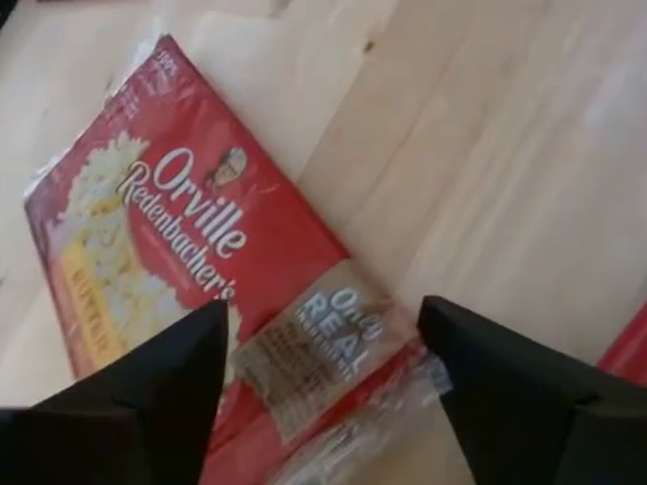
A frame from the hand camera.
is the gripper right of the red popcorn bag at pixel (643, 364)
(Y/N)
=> N
